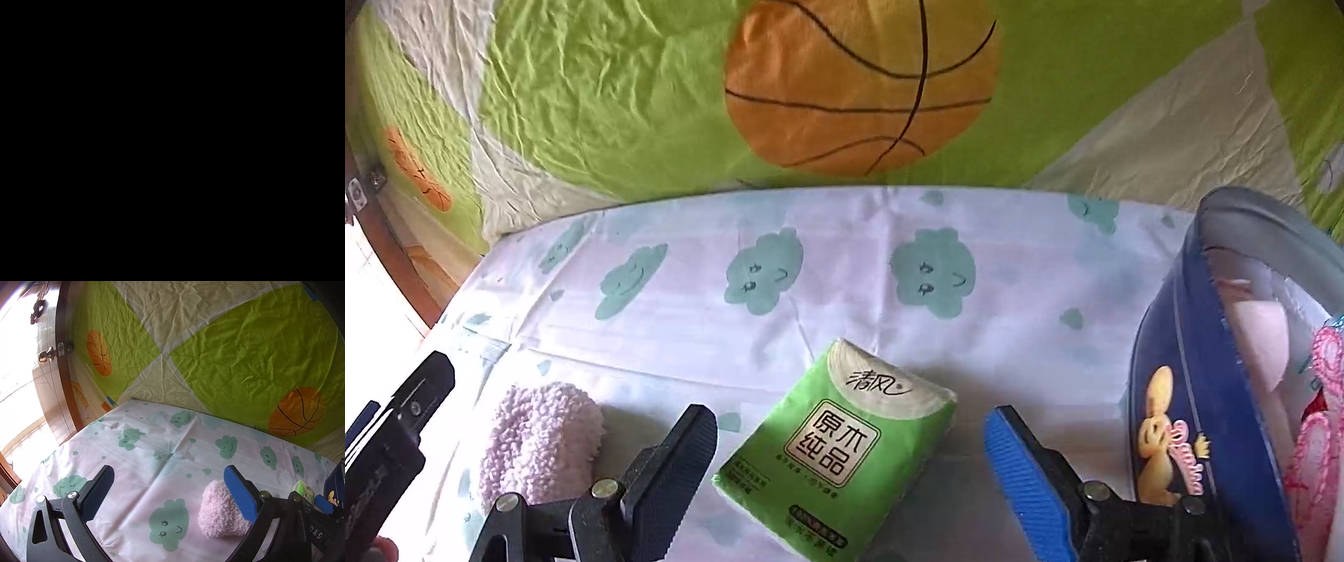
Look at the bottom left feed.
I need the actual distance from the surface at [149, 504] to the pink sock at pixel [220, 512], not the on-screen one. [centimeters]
8.4 centimeters
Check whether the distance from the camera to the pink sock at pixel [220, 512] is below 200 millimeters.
yes
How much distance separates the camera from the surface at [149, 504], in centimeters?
14.2 centimeters
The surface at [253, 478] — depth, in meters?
0.170 meters
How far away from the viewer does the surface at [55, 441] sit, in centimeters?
59.8 centimeters
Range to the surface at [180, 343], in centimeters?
21.3 centimeters
